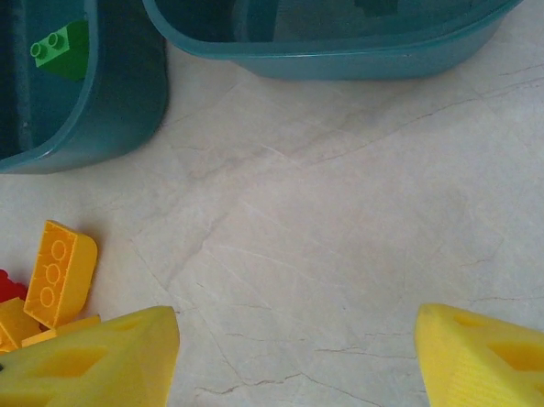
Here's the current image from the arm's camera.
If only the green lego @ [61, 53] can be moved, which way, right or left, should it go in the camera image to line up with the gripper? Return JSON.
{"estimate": "right"}

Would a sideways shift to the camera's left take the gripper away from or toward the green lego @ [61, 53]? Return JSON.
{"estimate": "toward"}

